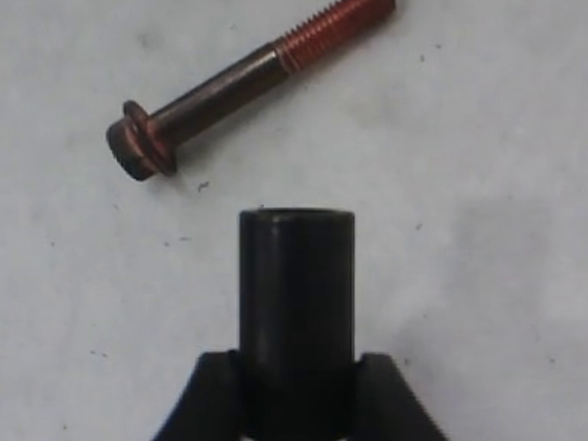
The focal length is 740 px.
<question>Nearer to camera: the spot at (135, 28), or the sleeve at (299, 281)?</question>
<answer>sleeve at (299, 281)</answer>
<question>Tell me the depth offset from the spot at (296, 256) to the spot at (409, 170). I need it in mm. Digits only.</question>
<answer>57</answer>
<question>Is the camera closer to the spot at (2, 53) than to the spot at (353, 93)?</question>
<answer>No</answer>
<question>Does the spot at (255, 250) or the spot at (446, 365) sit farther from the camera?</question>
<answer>spot at (446, 365)</answer>
